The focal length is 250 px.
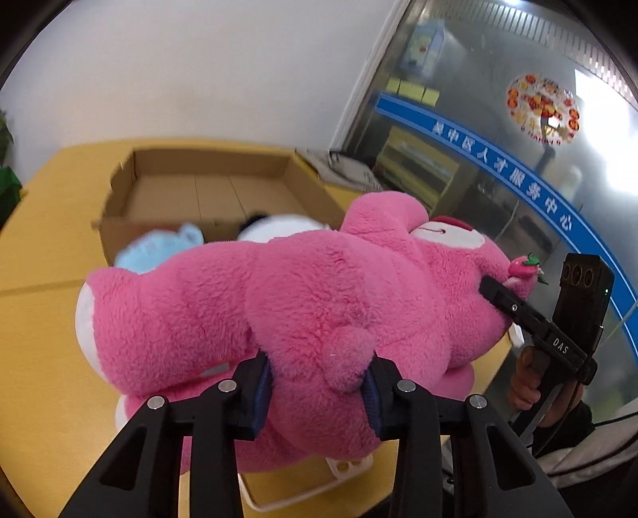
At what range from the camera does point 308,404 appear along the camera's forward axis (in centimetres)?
10.3

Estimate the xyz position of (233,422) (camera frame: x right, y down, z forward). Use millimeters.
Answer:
(-27, 48, 66)

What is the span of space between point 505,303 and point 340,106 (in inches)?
50.58

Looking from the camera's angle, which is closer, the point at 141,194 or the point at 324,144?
the point at 141,194

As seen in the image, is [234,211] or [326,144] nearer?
[234,211]

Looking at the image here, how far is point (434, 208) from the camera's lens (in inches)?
33.99

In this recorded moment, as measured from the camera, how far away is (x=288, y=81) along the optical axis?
858 millimetres

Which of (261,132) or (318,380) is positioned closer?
(318,380)

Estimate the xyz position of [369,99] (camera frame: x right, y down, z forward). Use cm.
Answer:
(27.2, -89.8, 100.0)

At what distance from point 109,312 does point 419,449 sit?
144mm

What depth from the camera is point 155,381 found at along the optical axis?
0.10m

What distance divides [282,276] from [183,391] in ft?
0.27

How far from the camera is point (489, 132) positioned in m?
0.60

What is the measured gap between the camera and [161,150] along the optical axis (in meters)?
0.50

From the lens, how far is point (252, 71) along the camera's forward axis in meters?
0.75

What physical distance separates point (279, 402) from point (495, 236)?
879 millimetres

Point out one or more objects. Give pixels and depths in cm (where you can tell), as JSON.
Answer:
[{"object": "pink bear", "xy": [319, 303], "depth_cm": 11.0}, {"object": "blue toy", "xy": [160, 247]}, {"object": "cardboard box", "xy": [207, 191], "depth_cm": 55.3}, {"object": "yellow table", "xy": [36, 319]}]

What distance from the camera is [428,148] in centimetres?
82.2
